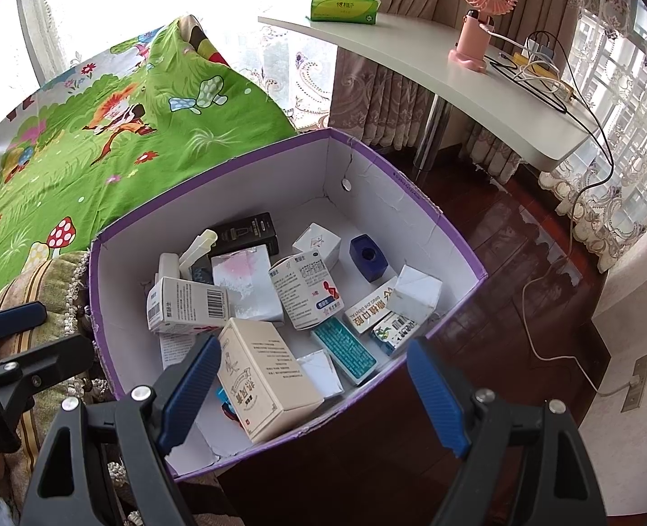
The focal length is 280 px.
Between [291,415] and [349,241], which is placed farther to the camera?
[349,241]

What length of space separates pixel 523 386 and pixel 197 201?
3.600 feet

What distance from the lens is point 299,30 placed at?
0.37 meters

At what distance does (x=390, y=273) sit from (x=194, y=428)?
287mm

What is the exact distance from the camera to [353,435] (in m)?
0.71

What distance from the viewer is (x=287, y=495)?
0.60 metres

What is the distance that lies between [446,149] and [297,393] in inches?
53.47

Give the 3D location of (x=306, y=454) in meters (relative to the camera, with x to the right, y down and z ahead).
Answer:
(-0.046, 0.564, 0.679)

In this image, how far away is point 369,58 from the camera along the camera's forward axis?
0.965 feet

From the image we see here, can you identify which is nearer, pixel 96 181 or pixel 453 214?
pixel 96 181

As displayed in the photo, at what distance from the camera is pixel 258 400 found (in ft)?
0.61

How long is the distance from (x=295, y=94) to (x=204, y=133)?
2.394 ft

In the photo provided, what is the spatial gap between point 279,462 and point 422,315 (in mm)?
705

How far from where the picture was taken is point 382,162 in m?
0.28

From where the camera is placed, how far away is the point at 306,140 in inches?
11.72

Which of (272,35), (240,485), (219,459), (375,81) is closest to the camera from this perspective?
(219,459)

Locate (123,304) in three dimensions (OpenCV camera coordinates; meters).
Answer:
(-0.207, 0.043, 0.233)

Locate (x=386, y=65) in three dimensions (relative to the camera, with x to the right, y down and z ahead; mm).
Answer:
(81, -247, 278)

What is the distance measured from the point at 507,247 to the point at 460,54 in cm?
107.5

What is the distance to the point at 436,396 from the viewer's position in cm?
8.0

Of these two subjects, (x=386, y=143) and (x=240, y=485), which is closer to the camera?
(x=240, y=485)

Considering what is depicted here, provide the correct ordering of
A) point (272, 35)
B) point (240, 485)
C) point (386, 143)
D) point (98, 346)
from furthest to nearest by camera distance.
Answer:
point (386, 143), point (240, 485), point (272, 35), point (98, 346)

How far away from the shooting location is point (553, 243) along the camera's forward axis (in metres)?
1.15
